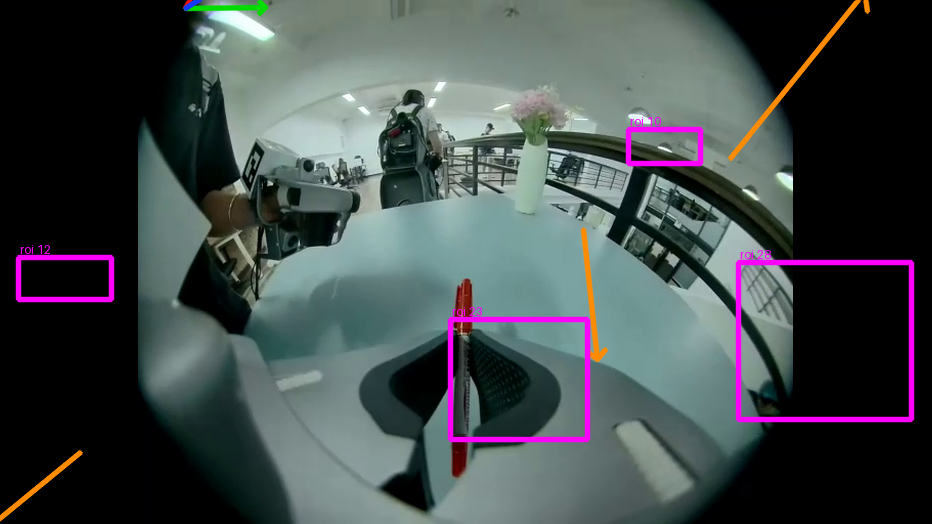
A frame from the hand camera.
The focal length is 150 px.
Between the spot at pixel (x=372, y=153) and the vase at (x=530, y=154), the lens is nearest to the vase at (x=530, y=154).
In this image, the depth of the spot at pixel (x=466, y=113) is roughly 4.11 metres.
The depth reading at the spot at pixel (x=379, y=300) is 0.19 metres.
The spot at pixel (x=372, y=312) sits 0.18 metres from the camera.
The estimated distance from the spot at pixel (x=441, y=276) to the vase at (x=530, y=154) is 0.36 metres.
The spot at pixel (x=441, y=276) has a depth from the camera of 0.23 metres.
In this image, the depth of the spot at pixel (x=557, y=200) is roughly 3.80 metres.
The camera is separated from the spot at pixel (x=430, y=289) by 0.21 metres.
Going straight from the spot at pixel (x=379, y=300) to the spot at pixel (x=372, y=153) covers 6.82 metres.
